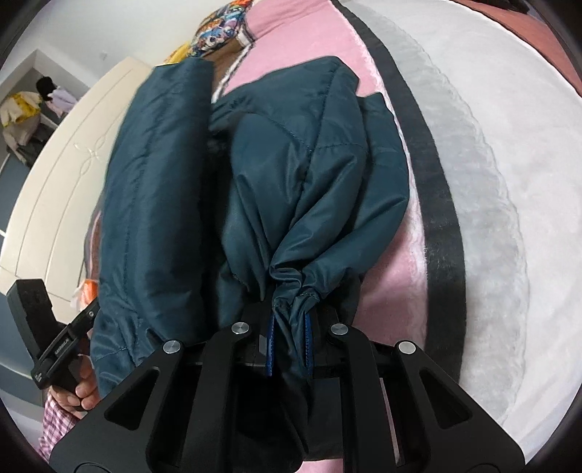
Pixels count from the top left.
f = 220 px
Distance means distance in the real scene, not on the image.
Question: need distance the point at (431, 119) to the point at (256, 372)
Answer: 0.21 metres

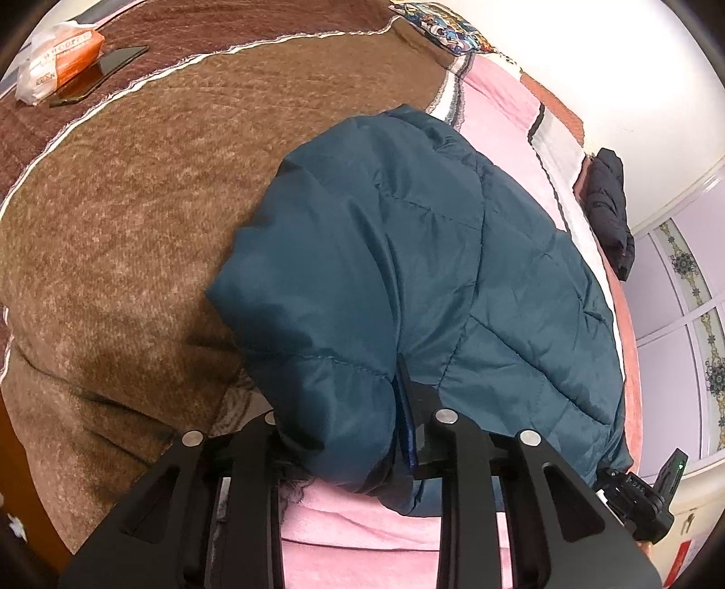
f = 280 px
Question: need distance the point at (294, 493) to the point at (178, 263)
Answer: 0.14 metres

